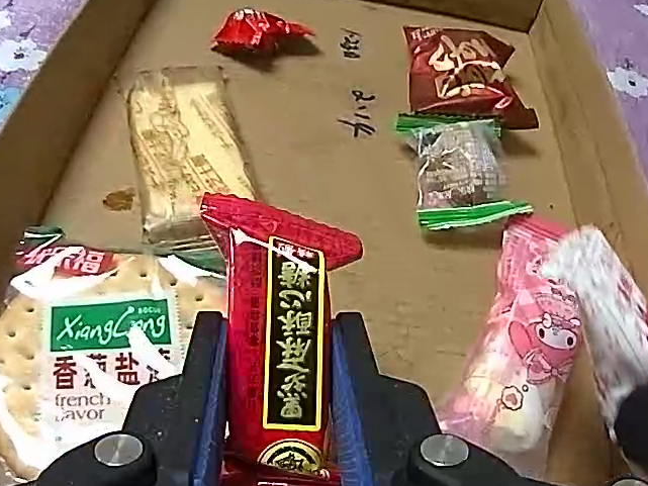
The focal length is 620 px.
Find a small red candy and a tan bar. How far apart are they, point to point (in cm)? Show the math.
Small red candy: at (257, 30), depth ~ 25.8 cm
Tan bar: at (184, 148), depth ~ 21.2 cm
Gap across the image ~ 5.6 cm
Depth gap = 25.8 - 21.2 = 4.6 cm
Straight-line distance = sqrt(gap across the image**2 + depth gap**2) = sqrt(5.6**2 + 4.6**2) = 7.2 cm
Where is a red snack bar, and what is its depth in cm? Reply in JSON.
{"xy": [284, 338], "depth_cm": 11.2}
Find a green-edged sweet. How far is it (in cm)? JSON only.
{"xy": [454, 169], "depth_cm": 20.4}
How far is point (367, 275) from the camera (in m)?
0.195
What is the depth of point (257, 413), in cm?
10.5
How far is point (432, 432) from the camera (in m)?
0.084
